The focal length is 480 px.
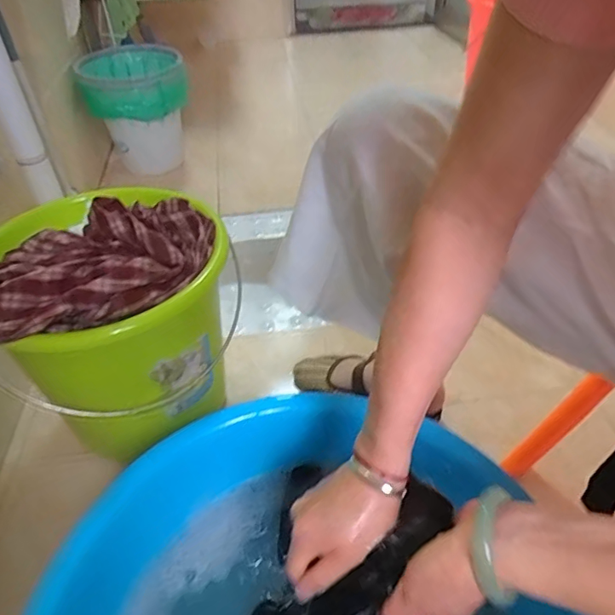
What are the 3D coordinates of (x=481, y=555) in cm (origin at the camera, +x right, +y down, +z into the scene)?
(10.8, 15.4, 29.7)

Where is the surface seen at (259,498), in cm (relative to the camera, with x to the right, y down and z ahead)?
(-6.0, 23.7, 59.1)

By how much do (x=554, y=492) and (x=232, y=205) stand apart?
3.409ft

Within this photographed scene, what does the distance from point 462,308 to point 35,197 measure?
808 millimetres

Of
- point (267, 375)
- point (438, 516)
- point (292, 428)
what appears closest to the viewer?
point (438, 516)

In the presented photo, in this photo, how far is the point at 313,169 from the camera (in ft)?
1.638

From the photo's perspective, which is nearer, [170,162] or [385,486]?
[385,486]

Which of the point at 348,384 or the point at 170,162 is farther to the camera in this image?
the point at 170,162

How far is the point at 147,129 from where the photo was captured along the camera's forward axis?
1.186 m

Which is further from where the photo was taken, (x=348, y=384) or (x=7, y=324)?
(x=348, y=384)

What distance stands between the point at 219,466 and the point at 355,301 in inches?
10.32

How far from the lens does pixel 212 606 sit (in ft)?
1.665

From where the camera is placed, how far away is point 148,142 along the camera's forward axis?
122.3 cm

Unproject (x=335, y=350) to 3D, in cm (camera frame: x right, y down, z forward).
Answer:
(5.1, 7.9, 87.5)

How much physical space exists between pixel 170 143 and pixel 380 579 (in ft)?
4.012

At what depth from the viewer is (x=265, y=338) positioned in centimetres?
88.8

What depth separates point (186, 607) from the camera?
1.650 ft

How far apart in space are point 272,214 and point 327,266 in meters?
0.658

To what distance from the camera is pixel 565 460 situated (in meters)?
0.706

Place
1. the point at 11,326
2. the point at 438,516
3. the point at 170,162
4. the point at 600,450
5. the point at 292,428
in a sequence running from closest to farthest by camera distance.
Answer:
the point at 438,516 → the point at 11,326 → the point at 292,428 → the point at 600,450 → the point at 170,162

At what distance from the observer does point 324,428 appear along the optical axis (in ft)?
1.920

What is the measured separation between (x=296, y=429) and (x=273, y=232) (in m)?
0.670

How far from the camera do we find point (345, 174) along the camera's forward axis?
45.0 centimetres
